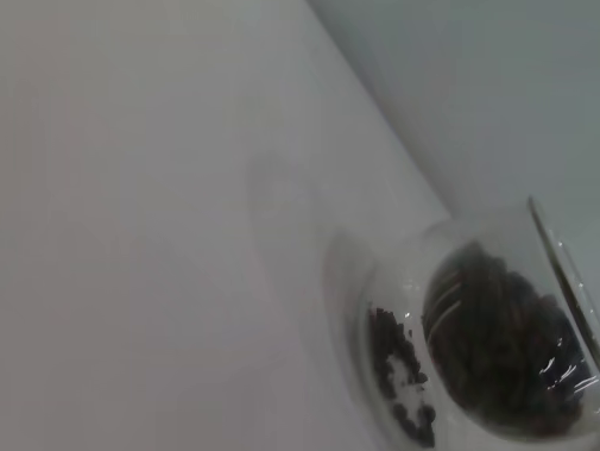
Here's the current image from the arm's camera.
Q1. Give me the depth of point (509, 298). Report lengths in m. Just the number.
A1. 0.235

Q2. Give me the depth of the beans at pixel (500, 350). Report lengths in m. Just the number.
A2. 0.234

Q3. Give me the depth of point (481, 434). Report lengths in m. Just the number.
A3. 0.247

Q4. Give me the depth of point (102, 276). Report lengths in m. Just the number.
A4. 0.156

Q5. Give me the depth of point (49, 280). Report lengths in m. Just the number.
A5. 0.141

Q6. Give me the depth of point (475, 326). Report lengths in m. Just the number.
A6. 0.238

